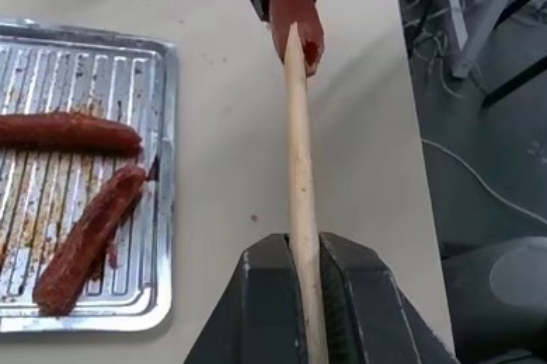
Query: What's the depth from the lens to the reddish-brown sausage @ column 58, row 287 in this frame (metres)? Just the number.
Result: 0.249
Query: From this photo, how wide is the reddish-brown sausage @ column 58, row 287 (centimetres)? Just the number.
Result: 1.7
